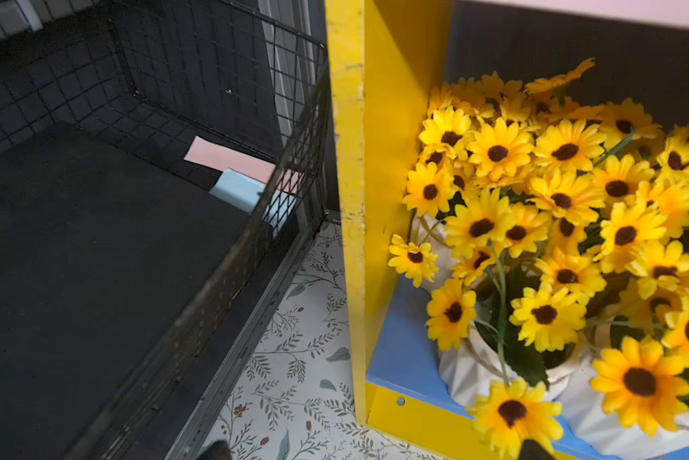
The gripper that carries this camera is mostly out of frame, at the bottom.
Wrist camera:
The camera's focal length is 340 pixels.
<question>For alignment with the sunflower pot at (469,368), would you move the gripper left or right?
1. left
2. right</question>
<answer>2</answer>
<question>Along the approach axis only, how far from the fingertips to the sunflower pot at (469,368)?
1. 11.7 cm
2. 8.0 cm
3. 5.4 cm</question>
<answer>1</answer>
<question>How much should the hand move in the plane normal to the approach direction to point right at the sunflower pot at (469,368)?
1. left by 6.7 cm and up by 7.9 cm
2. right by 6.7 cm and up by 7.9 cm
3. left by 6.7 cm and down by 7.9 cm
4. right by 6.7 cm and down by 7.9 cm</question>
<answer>4</answer>
